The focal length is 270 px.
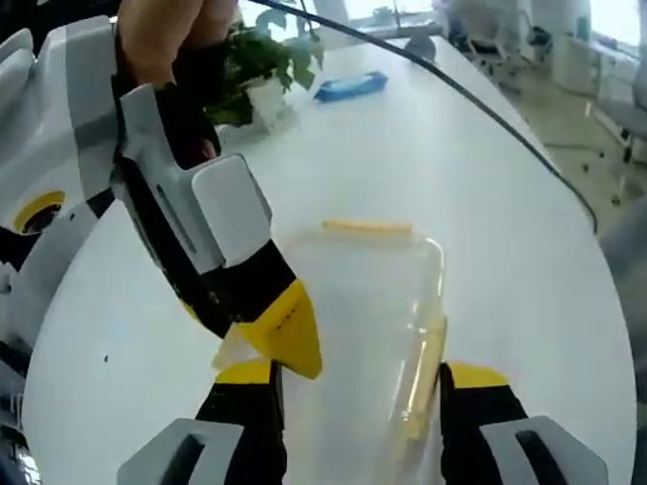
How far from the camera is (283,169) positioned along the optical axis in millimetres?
406

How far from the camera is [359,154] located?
371mm

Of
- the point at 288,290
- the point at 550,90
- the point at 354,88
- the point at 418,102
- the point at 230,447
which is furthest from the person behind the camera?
the point at 550,90

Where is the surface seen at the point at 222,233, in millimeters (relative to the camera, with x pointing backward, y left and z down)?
(-69, 28, -2)

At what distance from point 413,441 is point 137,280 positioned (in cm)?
42.0

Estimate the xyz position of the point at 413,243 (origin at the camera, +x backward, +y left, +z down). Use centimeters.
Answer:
(-23.8, -8.3, 0.1)

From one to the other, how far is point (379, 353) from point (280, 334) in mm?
118

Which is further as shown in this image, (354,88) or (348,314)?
(354,88)

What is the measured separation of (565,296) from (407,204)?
187mm

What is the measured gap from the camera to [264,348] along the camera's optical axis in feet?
0.30

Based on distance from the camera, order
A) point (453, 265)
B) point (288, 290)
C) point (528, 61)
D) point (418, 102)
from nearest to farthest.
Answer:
point (288, 290) → point (453, 265) → point (418, 102) → point (528, 61)

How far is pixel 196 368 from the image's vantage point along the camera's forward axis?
21.8 centimetres

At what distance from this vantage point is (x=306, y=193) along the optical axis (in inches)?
13.48

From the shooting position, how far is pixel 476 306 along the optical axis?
0.18 meters

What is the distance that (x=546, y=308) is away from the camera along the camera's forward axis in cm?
15.1

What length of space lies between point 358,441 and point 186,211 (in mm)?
172

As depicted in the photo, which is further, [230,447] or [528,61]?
[528,61]

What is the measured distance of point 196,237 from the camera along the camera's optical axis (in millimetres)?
70

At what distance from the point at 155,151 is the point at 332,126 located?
1.481 feet

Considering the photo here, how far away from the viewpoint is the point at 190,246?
0.240 ft

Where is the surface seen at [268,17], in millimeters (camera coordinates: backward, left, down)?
(-438, 146, -506)

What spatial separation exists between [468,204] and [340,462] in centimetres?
26.2

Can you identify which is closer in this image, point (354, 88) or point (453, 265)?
point (453, 265)
